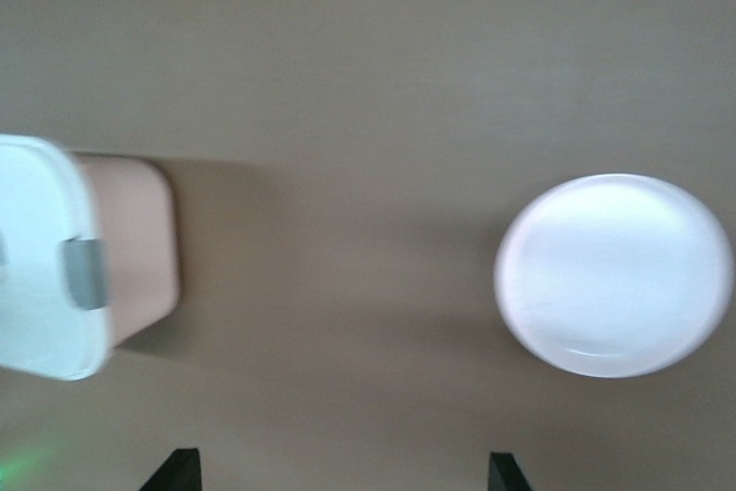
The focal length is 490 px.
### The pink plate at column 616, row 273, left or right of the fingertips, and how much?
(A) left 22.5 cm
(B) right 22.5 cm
B

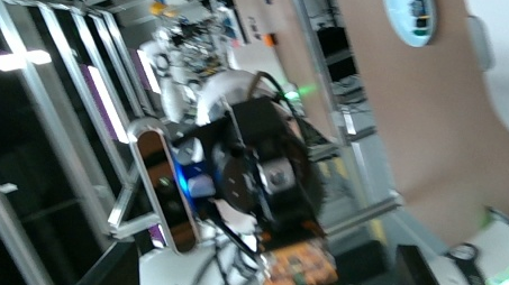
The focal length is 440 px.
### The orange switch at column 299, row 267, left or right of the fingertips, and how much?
Right 1.2 cm

